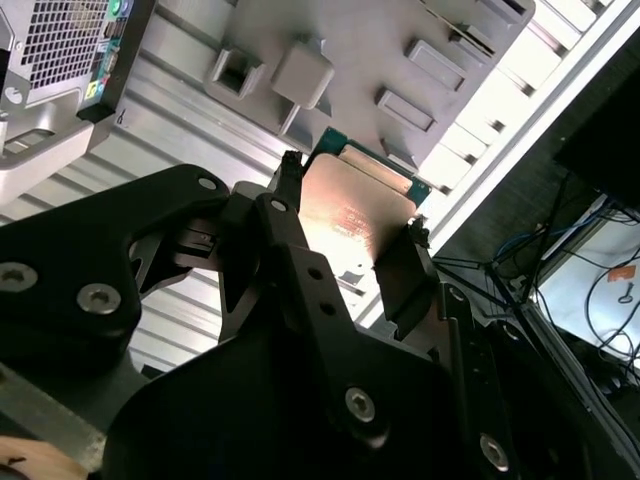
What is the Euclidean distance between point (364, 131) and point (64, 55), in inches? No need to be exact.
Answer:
~10 in
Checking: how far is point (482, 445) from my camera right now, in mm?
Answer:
~67 mm
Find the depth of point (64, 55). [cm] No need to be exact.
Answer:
~26 cm
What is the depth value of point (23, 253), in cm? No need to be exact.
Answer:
~6 cm
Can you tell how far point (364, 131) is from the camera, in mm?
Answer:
~381 mm
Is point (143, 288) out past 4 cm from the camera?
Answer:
Yes
